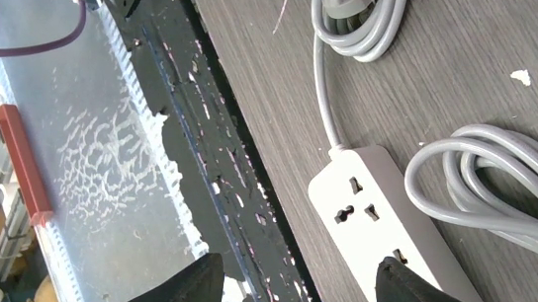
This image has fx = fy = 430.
**Need depth of the white power strip at x=379, y=227 from the camera. Answer in centimeters.**
24.6 centimetres.

**Right or left: which way to slide the gripper toward the white power strip at x=379, y=227?**
Right.

